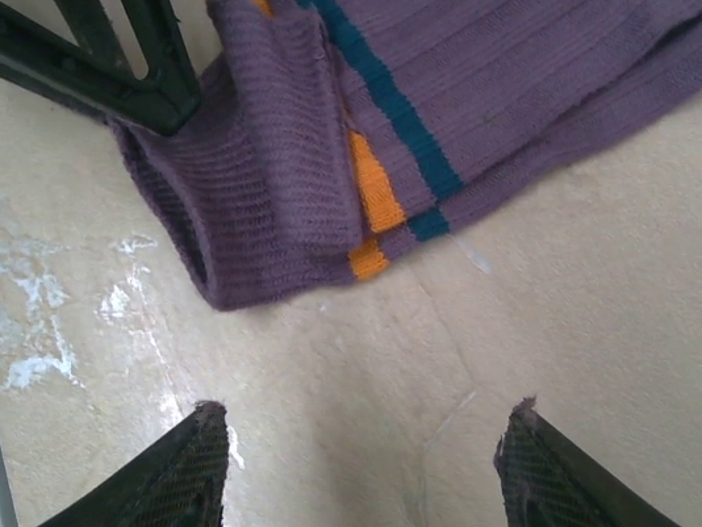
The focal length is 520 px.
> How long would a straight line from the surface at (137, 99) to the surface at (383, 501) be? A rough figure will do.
12 centimeters.
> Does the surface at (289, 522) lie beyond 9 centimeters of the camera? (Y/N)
Y.
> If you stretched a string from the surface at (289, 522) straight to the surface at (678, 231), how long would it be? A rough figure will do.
14 centimeters.
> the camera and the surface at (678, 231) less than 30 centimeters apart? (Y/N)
Y.
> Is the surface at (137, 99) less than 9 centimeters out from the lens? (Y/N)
N.
